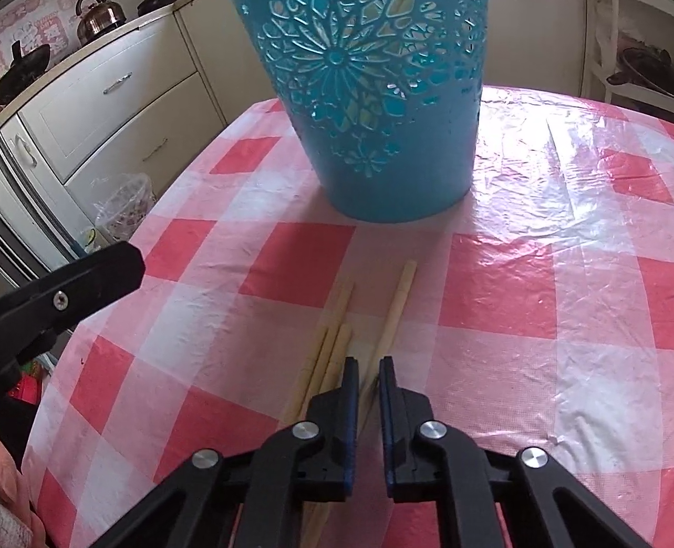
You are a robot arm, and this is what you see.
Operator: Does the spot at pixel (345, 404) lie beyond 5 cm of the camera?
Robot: yes
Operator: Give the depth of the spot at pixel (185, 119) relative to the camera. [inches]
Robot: 46.1
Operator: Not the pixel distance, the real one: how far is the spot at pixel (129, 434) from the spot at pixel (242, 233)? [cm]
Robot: 14.4
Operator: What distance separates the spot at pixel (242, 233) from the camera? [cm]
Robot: 20.8
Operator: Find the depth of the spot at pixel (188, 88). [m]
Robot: 1.128
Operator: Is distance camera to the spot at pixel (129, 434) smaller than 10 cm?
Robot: no
